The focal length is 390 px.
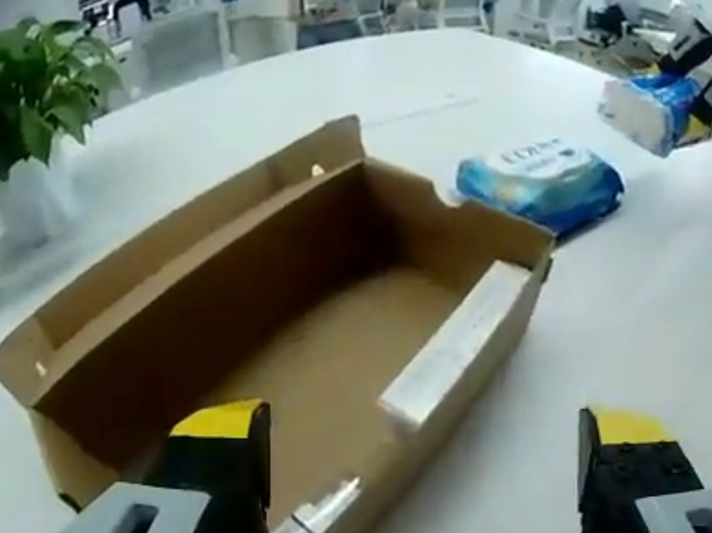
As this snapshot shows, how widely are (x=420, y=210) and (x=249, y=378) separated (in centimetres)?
17.0

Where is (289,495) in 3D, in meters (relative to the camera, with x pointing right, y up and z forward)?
(-0.044, -0.134, 0.198)

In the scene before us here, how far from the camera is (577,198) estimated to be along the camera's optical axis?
0.985 feet

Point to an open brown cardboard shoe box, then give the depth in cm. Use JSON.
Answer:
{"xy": [271, 318], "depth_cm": 27.9}

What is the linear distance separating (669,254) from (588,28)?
456.9 cm

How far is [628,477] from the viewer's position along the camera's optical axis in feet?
0.193

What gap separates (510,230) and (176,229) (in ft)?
0.967

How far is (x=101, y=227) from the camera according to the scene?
1.417ft

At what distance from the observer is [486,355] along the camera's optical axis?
0.196 metres

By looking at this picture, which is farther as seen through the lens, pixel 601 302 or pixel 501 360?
pixel 601 302

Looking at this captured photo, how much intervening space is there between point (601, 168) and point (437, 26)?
3.060m

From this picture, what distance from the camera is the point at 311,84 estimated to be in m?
0.705

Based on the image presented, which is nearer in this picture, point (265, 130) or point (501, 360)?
point (501, 360)

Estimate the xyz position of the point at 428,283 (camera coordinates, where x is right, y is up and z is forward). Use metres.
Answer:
(0.056, -0.014, 0.301)

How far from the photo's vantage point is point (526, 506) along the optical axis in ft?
0.569

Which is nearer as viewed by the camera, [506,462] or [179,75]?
[506,462]

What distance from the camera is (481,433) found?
213 mm

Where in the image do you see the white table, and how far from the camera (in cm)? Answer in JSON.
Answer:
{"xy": [672, 318], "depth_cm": 23.8}

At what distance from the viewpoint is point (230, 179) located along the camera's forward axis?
37.4 centimetres
